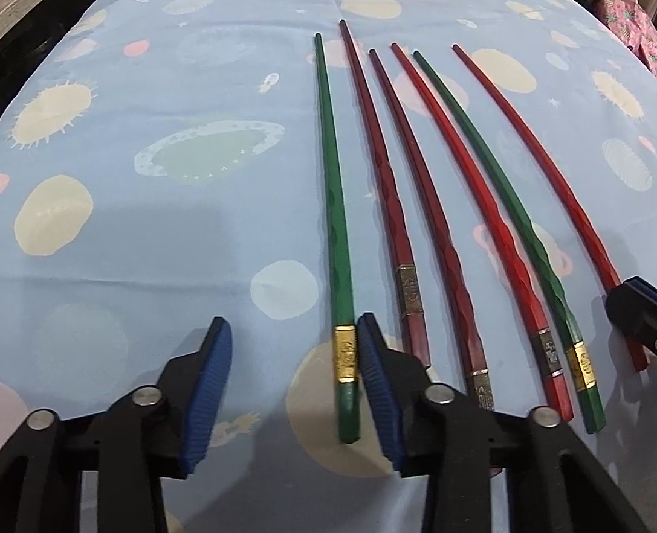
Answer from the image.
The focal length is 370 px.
* **the green chopstick near 333,211 camera depth:** 15.1 centimeters
* **distance camera to the spot at 276,527:** 9.7 centimeters
* **camera proximity the spot at 379,49 vs the spot at 244,476:** the spot at 244,476
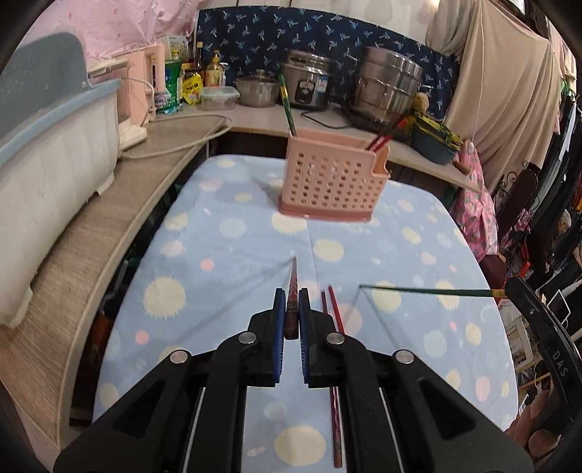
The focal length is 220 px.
* **the pink perforated utensil basket near 329,182 camera depth:** 35.6 centimeters
* **distance camera to the counter near 109,226:** 23.3 centimeters
* **camera proximity the green chopstick near 425,291 vs the spot at 374,63:** the green chopstick near 425,291
